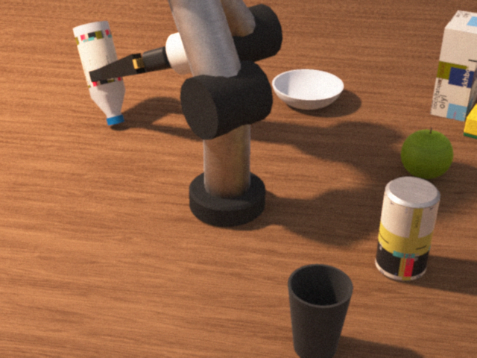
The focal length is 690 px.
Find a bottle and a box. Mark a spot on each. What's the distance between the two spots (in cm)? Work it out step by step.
Bottle: pixel (96, 58), depth ≈ 117.6 cm
Box: pixel (457, 68), depth ≈ 120.6 cm
Offset across the image ≈ 62.5 cm
Depth offset = 120.6 - 117.6 = 3.0 cm
Total distance = sqrt(offset across the image^2 + depth offset^2) = sqrt(62.5^2 + 3.0^2) = 62.6 cm
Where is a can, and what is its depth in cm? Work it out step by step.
Pixel: (406, 228)
Opposite edges: (396, 280), (415, 177)
Apparent size = sqrt((415 - 396)^2 + (280 - 177)^2) = 105 px
Actual size ≈ 13.3 cm
Distance = focal length * actual size / apparent size = 690 * 13.3 / 105 = 87.4 cm
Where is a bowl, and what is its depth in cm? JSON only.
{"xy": [307, 88], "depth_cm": 134.4}
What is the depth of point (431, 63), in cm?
146.6
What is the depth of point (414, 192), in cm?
83.9
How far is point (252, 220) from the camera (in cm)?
98.7
